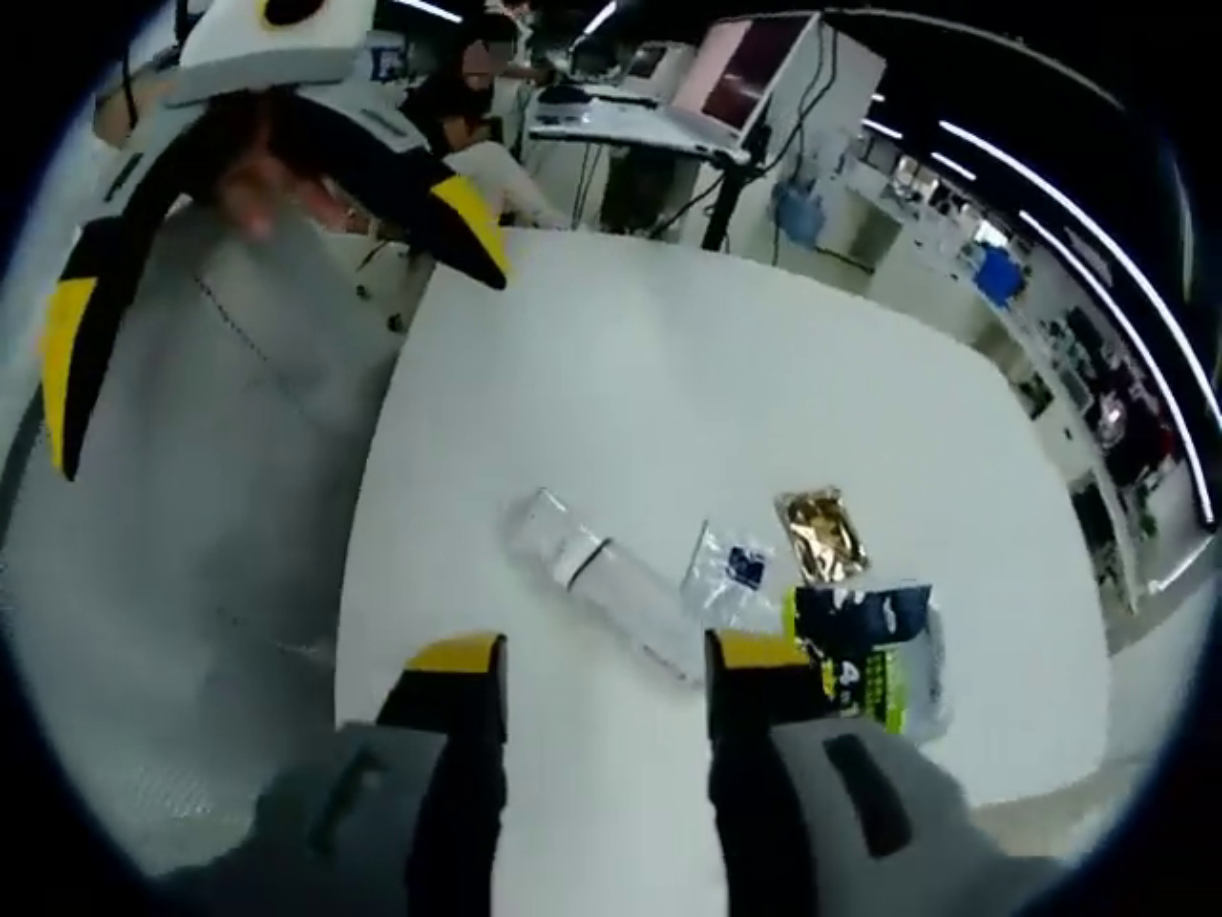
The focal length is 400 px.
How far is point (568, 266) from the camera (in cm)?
35.7
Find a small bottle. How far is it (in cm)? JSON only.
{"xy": [583, 562], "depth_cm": 16.5}
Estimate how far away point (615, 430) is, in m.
0.246
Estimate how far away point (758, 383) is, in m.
0.305
